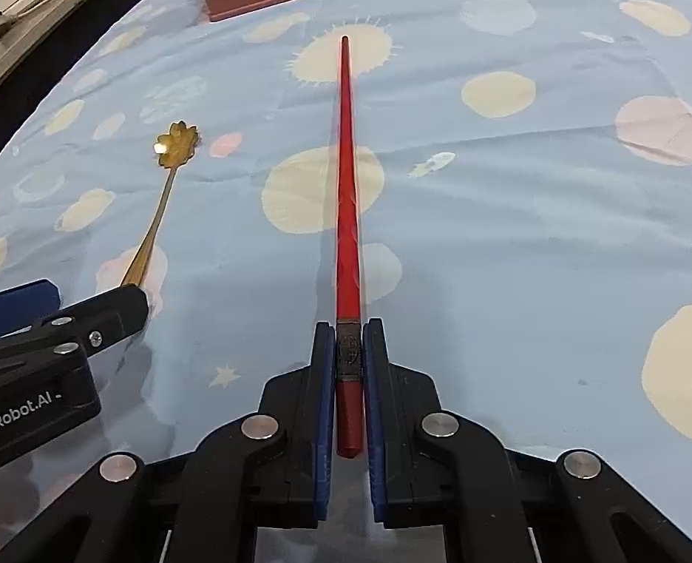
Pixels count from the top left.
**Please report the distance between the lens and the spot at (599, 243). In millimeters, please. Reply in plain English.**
The spot at (599, 243) appears at a camera distance of 137 millimeters.

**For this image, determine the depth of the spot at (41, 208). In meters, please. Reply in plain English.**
The spot at (41, 208) appears at a camera distance of 0.253 meters.

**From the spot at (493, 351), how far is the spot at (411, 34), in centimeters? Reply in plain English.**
Measured in 3D, the distance from the spot at (493, 351) to the spot at (411, 34) is 19.6 centimeters.

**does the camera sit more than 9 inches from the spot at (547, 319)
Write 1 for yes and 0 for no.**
0

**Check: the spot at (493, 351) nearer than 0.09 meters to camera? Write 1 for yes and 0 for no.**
0

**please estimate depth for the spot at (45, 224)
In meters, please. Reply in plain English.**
Seen from the camera, the spot at (45, 224) lies at a depth of 0.239 meters.

